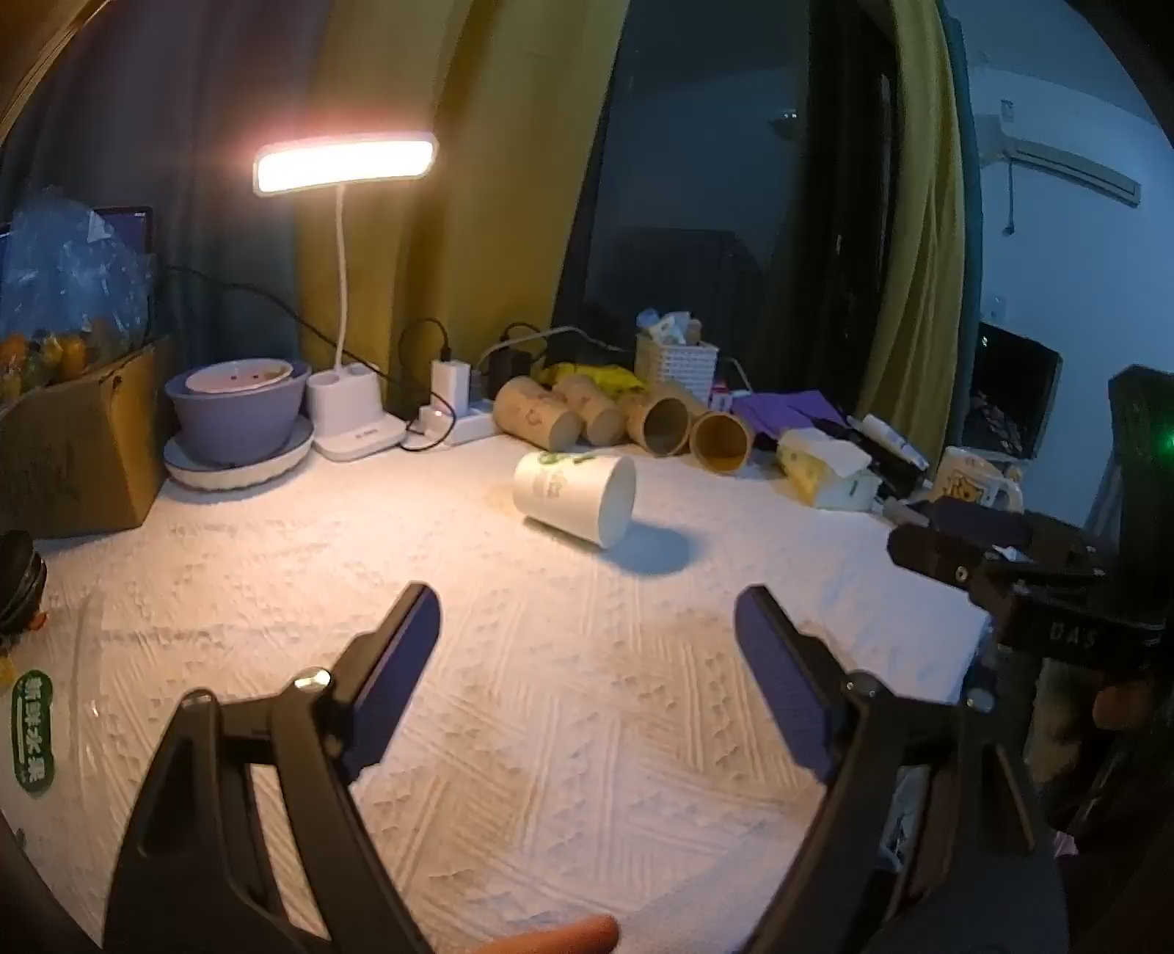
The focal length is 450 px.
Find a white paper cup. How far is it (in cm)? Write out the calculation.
Location: (585, 494)
Edge pixels: (570, 534), (577, 455)
Size in pixels = √((577 - 570)² + (534 - 455)²) = 79 px
Real size ≈ 5.8 cm
Distance = focal length · real size / size in pixels = 450 · 5.8 / 79 = 33.0 cm
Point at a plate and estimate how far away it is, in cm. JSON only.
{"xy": [197, 475], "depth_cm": 28.8}
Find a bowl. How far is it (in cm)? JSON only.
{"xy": [234, 428], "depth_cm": 31.2}
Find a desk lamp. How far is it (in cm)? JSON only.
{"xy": [352, 425], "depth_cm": 44.5}
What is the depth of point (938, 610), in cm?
28.8
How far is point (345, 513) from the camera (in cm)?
32.9
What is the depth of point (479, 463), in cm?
45.1
